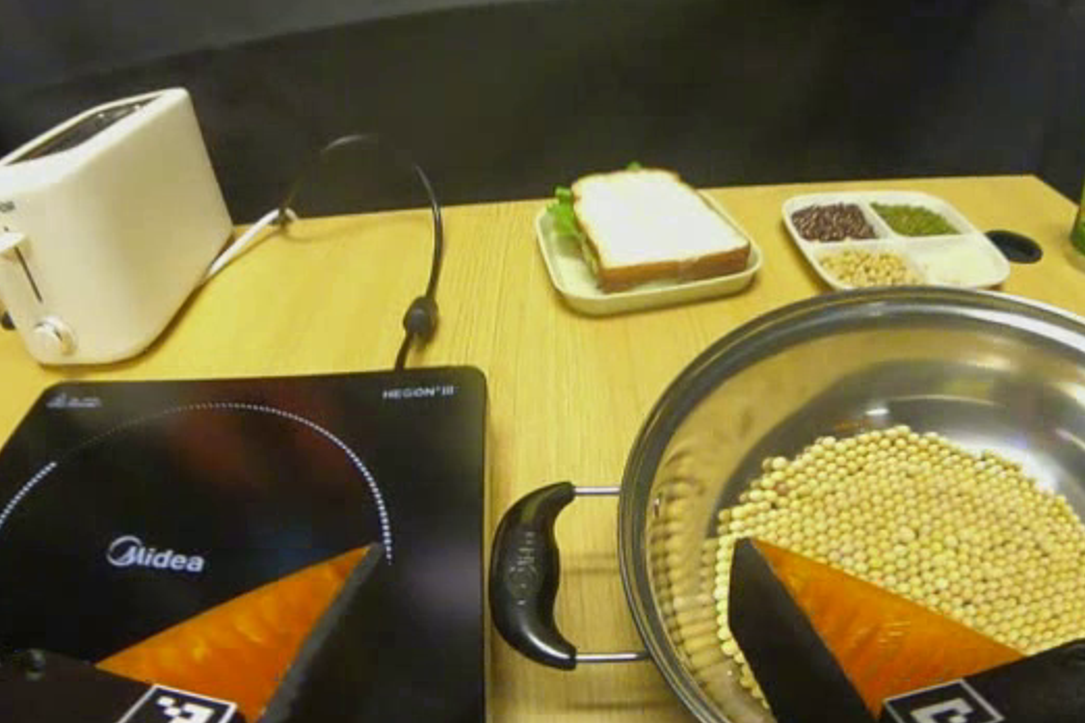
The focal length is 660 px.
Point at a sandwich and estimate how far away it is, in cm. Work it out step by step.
Pixel: (655, 237)
Edges: (573, 236), (724, 216)
Apparent span = √((724 − 573)² + (236 − 216)²) = 152 px
Actual span ≈ 10.4 cm
Depth = focal length × actual span ÷ apparent span = 660 × 10.4 ÷ 152 = 45.2 cm
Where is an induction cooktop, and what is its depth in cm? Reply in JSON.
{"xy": [175, 491], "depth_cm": 22.9}
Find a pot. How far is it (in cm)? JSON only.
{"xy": [980, 366], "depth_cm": 27.1}
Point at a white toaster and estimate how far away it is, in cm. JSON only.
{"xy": [92, 210], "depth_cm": 34.1}
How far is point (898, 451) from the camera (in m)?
0.265
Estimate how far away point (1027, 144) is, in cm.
64.7
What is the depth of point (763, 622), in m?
0.118
